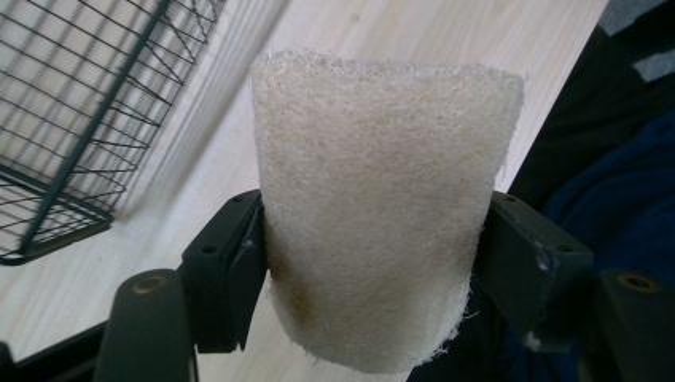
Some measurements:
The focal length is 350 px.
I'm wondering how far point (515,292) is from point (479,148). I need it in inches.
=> I get 1.4 in.
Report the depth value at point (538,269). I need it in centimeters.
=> Roughly 6.8 cm from the viewpoint.
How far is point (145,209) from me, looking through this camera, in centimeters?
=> 19.5 cm or so.
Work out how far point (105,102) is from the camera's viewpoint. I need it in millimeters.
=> The depth is 113 mm.
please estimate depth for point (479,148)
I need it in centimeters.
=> The depth is 6.6 cm.
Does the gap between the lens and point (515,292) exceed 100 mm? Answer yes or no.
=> no
